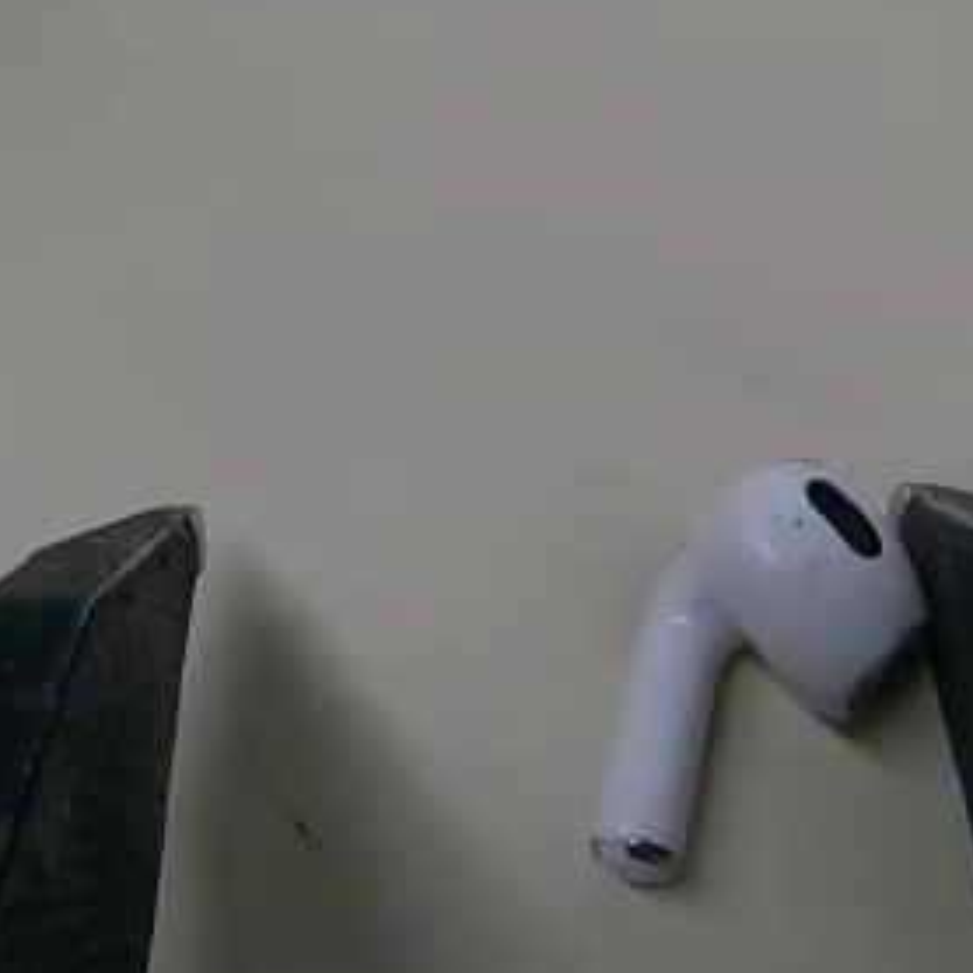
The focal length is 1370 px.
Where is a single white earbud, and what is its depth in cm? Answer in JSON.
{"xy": [757, 631], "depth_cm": 10.4}
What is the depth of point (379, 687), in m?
0.112
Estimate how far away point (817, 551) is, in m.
0.101
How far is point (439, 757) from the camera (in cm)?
10.9
